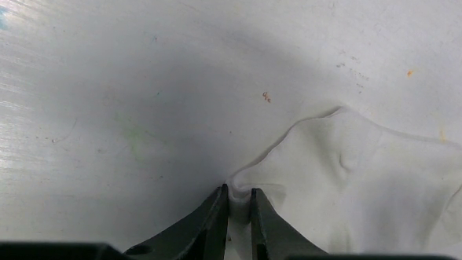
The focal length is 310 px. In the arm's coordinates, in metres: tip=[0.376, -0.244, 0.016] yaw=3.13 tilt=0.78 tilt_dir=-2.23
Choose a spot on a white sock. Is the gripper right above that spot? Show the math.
White sock: at (360, 186)
Spot straight below the gripper: (236, 193)
Gap right in the picture: about 0.084 m
Gap up in the picture: about -0.011 m (as if seen from straight overhead; perspective puts the point's pixel above the landing spot)
Picture right, in the arm's axes = (cos(yaw), sin(yaw)) = (cos(3.13), sin(3.13)) = (-1.000, 0.012)
Picture up, in the arm's axes = (-sin(yaw), cos(yaw)) = (-0.012, -1.000)
Move = gap right * picture right + gap up * picture up = 0.084 * (-1.000, 0.012) + (-0.011) * (-0.012, -1.000) = (-0.084, 0.012) m
Goal = tip + move = (0.376, -0.244) + (-0.084, 0.012) = (0.292, -0.232) m
Distance to move = sqrt((-0.084)^2 + 0.012^2) = 0.085 m
Lined up (within 0.02 m)? 0.085 >= 0.02, so no
